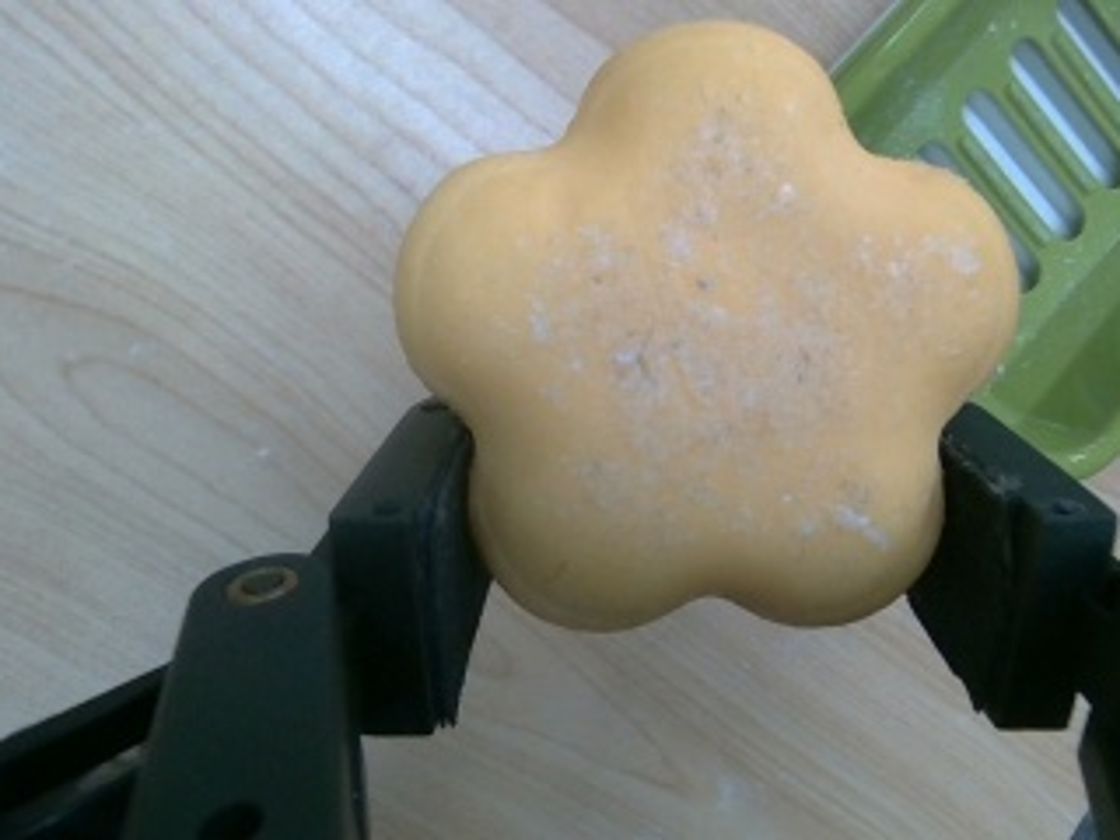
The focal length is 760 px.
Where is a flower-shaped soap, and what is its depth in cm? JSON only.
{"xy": [705, 292], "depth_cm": 7.5}
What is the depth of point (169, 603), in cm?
14.8
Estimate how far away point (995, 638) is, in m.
0.08
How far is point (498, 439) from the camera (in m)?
0.08
